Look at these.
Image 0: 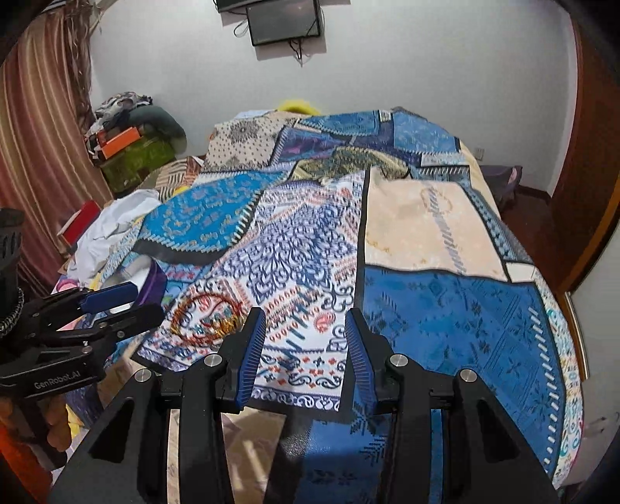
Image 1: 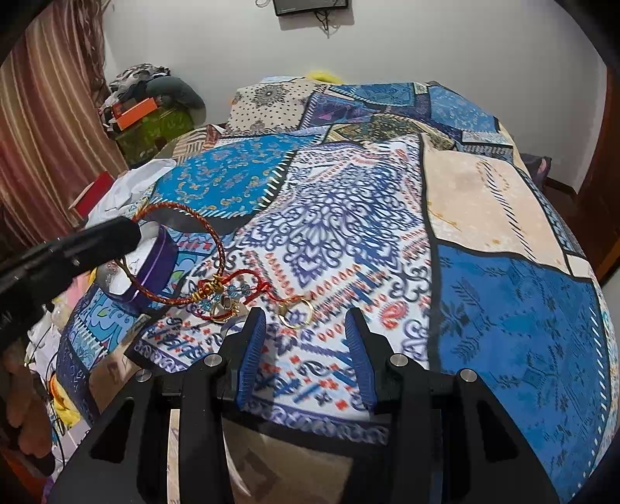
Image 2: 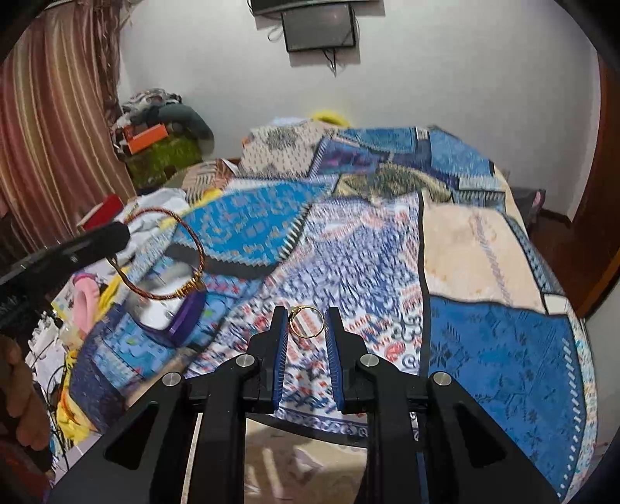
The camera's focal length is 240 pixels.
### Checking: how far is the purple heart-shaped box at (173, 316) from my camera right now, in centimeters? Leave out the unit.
21.0

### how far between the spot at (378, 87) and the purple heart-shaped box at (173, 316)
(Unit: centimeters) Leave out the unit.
146.8

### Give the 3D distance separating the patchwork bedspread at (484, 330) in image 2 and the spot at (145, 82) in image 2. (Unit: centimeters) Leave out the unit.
239.9

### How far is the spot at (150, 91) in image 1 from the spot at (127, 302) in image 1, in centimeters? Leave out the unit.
161.9

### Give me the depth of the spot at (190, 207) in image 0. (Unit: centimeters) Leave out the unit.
38.3

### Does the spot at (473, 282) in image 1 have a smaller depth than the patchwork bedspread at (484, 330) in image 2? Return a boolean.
true

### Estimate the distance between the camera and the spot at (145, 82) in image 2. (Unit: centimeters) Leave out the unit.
127.6

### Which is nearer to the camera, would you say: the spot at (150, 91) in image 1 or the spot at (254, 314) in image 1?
spot at (254, 314) in image 1

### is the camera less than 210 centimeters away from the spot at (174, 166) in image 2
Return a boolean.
true

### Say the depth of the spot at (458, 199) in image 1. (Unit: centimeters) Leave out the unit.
19.1

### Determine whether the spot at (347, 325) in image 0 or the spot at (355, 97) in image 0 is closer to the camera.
spot at (347, 325) in image 0

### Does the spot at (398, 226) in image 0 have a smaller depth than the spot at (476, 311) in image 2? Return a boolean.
false

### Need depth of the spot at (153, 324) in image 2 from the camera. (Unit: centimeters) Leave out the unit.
21.4

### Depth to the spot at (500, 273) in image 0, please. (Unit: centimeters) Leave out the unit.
18.9

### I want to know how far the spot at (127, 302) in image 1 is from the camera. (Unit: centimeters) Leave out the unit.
16.9

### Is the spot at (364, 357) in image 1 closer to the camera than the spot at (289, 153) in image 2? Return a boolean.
true

